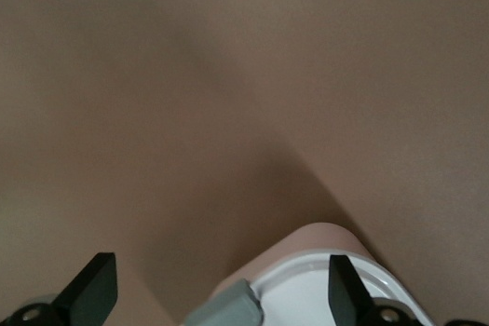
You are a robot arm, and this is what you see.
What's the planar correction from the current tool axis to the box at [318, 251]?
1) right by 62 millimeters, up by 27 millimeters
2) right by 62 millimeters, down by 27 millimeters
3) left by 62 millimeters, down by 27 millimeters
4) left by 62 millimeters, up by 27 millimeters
2
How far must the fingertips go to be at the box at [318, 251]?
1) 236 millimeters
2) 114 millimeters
2
